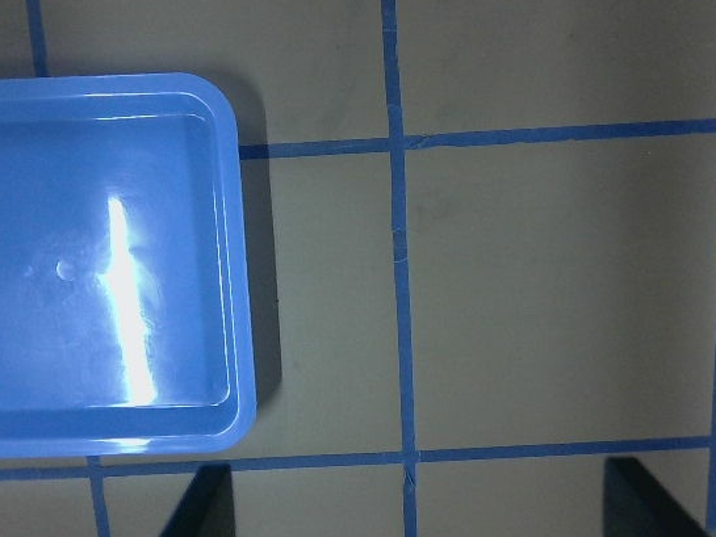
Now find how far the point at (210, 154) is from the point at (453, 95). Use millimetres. approx 176 mm
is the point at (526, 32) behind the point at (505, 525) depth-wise no
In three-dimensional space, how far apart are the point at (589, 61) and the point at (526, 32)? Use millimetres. The distance is about 48 mm.
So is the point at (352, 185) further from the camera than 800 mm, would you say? no
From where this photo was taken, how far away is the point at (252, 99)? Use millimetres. It's roughly 428 mm from the lens.
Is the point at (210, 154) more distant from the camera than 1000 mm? no
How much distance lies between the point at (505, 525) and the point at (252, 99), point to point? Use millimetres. Close to 382 mm.
